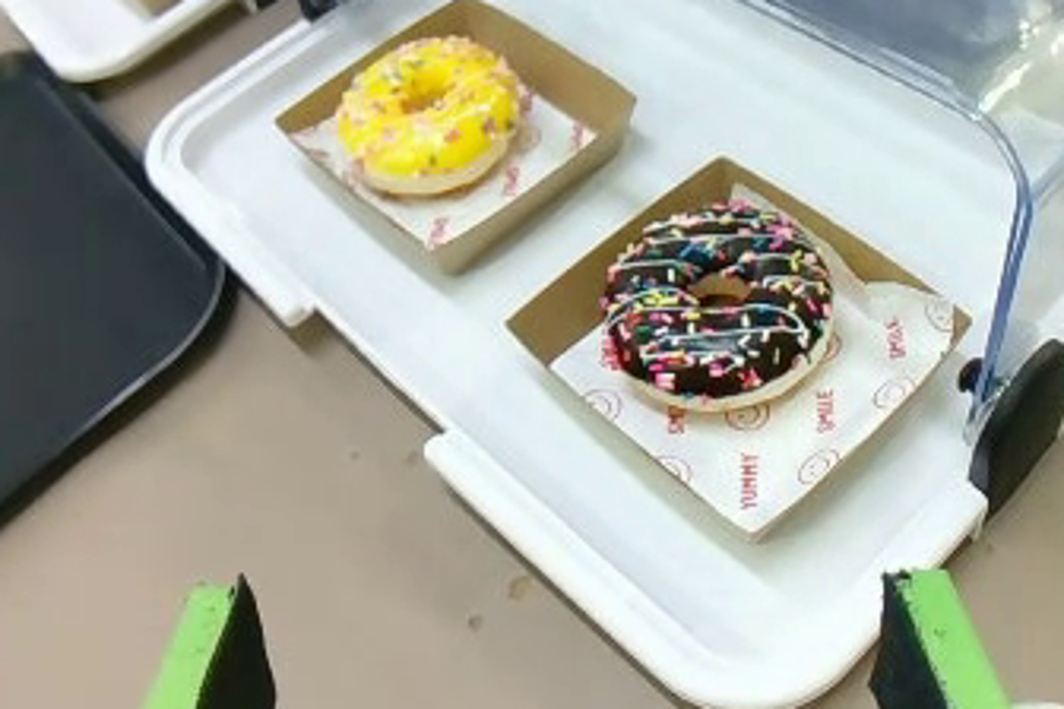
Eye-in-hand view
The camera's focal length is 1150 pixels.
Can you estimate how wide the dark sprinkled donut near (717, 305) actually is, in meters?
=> ~0.090m
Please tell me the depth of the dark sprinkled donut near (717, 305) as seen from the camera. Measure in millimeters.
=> ~452mm
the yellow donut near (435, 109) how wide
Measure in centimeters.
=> ~8.7cm
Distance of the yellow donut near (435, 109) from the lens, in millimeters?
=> ~549mm
